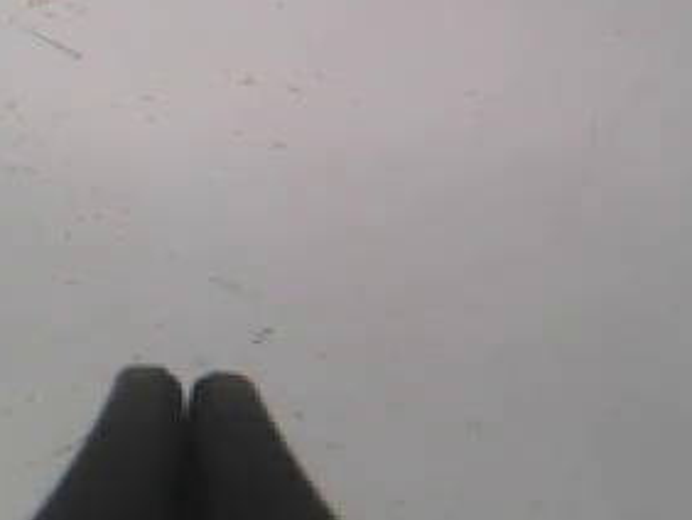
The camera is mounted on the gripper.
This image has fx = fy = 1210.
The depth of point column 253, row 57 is 48.5 centimetres.
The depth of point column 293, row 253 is 39.8 centimetres.
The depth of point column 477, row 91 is 47.4 centimetres.
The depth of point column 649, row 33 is 51.3 centimetres.
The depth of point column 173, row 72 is 47.5 centimetres.
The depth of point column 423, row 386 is 35.9 centimetres.
